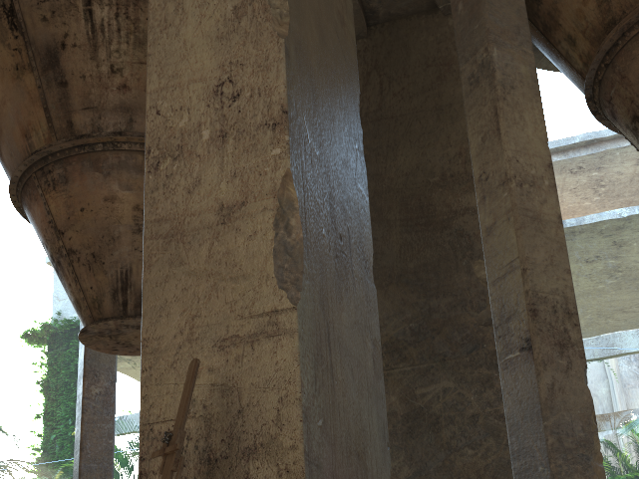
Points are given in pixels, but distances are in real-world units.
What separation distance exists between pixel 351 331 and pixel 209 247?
74 centimetres

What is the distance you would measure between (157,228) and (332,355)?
84 centimetres

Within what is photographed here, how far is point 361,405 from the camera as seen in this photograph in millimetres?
3598

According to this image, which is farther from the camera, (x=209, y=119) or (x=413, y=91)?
(x=413, y=91)

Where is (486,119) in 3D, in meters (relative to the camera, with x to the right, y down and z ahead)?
(0.92, -0.65, 4.87)

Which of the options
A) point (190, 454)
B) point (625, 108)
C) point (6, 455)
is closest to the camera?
point (190, 454)

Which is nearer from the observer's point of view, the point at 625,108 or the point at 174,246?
the point at 174,246

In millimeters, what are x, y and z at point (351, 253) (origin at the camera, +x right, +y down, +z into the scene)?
(144, 65, 3933)

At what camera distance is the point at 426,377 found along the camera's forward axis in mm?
6509

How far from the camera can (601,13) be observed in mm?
5955

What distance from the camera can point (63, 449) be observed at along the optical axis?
40806 mm

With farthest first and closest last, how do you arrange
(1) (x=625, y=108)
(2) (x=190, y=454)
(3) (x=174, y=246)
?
(1) (x=625, y=108) > (3) (x=174, y=246) > (2) (x=190, y=454)

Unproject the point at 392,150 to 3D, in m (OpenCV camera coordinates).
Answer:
(0.61, -0.74, 7.45)

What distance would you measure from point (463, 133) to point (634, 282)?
1621 inches

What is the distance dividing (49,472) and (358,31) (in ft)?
107

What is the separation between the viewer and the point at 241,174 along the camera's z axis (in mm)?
3415

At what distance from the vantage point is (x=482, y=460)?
20.4ft

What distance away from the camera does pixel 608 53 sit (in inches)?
236

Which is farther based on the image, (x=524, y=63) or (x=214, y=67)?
(x=524, y=63)

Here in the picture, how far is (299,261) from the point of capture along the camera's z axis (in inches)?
129

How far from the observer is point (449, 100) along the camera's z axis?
24.4 feet

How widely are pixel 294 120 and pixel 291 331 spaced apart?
91cm

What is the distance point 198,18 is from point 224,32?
162 millimetres
